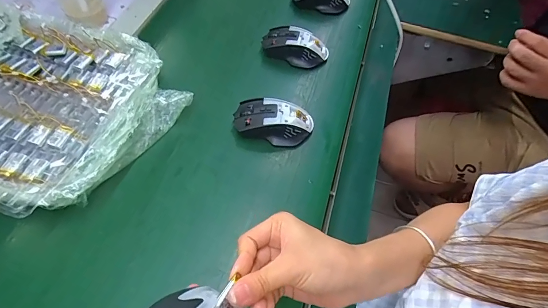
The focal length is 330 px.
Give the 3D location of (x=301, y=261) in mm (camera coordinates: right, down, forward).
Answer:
(21, 80, 248)

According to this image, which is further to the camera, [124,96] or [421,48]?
[421,48]

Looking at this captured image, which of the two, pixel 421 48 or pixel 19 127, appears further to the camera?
pixel 421 48

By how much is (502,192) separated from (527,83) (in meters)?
0.45

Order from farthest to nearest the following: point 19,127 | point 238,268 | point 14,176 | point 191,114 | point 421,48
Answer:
point 421,48 → point 191,114 → point 19,127 → point 14,176 → point 238,268

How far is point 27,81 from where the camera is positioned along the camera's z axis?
17.81 inches

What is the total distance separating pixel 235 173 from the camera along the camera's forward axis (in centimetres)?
46.0

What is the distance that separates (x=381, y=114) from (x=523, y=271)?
0.36 m

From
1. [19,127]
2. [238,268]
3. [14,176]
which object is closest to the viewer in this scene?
[238,268]

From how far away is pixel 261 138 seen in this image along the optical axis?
48.3 cm

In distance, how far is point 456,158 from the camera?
74.9 centimetres

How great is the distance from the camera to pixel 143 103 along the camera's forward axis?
458 millimetres

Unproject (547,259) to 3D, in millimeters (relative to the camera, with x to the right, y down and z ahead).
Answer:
(168, 65, 203)

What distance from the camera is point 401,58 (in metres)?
0.74

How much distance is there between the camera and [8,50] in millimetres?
483

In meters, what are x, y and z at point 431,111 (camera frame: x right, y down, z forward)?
(0.404, -0.110, 0.850)

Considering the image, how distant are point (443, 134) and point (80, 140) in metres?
0.72

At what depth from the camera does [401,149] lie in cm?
77.4

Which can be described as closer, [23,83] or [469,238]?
[469,238]

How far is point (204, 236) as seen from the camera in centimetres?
41.2

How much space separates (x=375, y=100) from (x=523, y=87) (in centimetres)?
27.8

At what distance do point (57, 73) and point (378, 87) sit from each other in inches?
19.86

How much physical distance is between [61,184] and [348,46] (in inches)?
20.54
